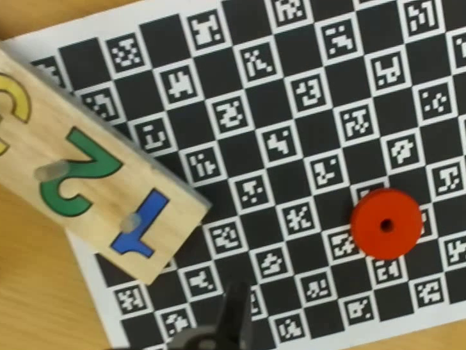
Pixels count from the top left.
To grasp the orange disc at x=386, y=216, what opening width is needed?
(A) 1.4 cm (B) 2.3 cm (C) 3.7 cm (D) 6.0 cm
(C) 3.7 cm

